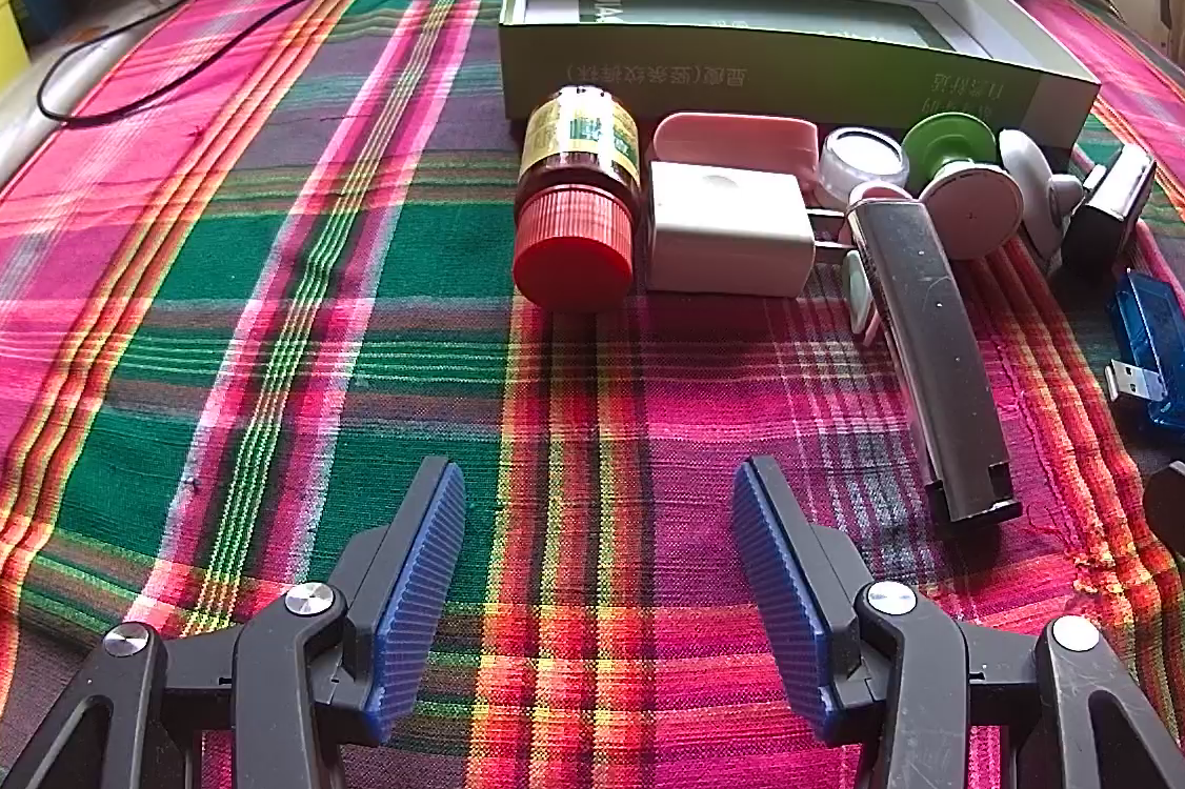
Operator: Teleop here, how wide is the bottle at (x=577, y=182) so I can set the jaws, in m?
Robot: 0.030
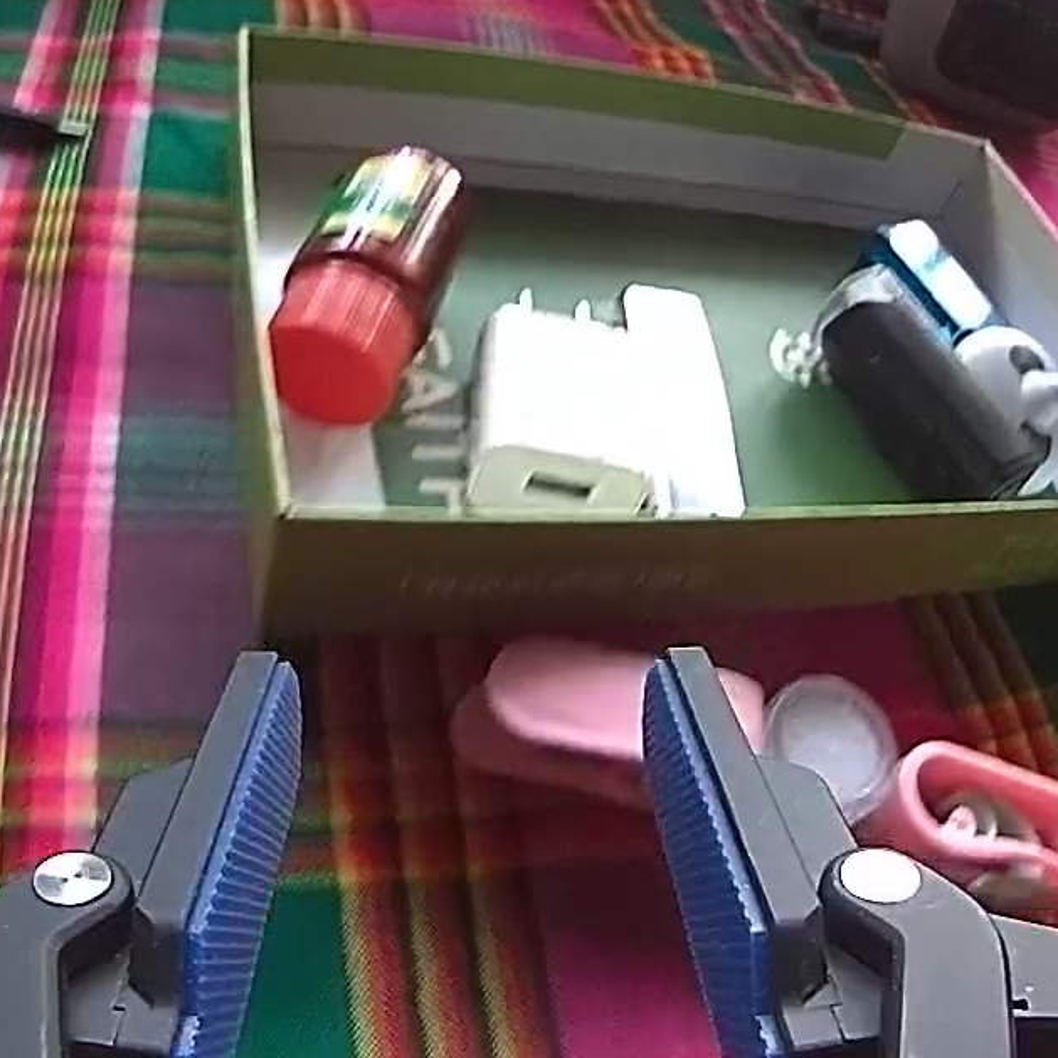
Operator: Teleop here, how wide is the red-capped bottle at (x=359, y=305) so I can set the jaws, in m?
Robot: 0.028
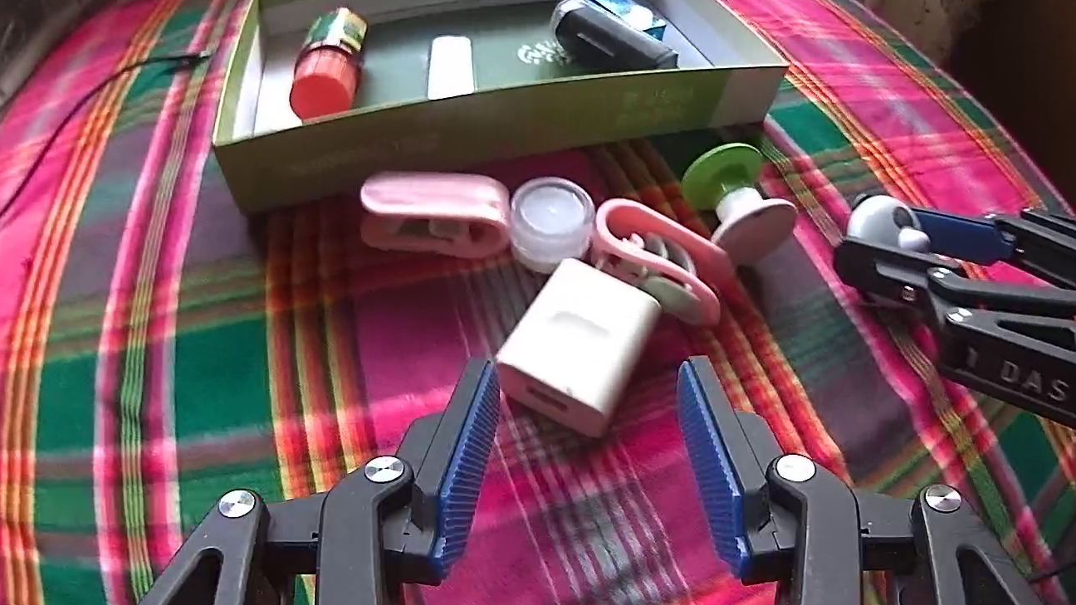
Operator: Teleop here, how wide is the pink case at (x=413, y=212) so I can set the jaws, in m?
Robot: 0.026
